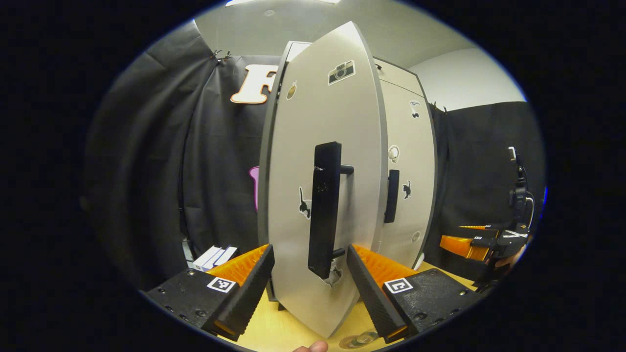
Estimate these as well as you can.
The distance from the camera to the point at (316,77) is 21.5 centimeters.
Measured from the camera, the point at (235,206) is 59.4 centimeters away.
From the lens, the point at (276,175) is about 28.8 centimeters away.
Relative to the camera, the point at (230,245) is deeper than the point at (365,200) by 45.2 centimeters.
